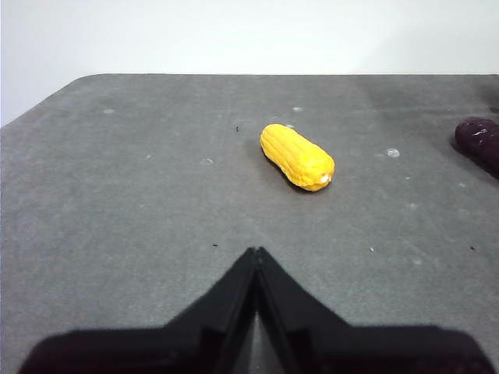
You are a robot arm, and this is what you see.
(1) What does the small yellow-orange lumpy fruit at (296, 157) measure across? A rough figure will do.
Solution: 2 inches
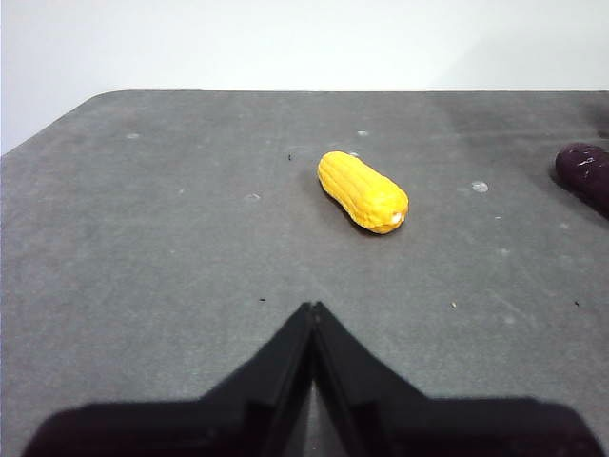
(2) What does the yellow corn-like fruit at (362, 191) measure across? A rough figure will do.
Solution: 2 inches
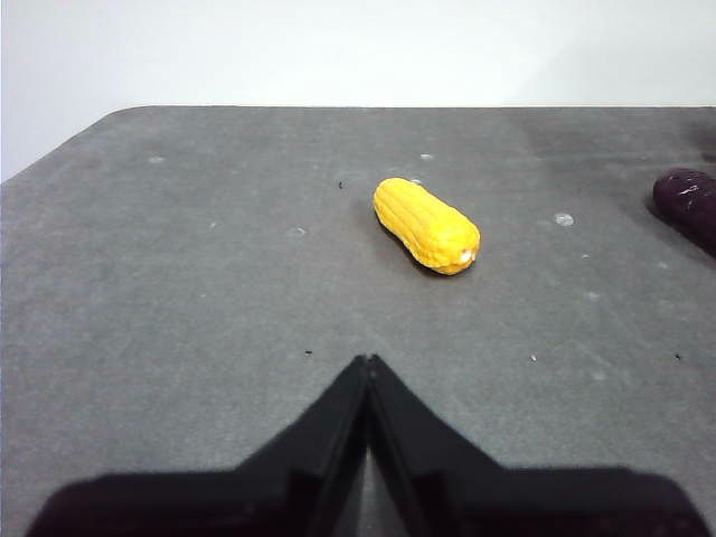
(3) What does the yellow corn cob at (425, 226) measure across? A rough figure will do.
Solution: 2 inches
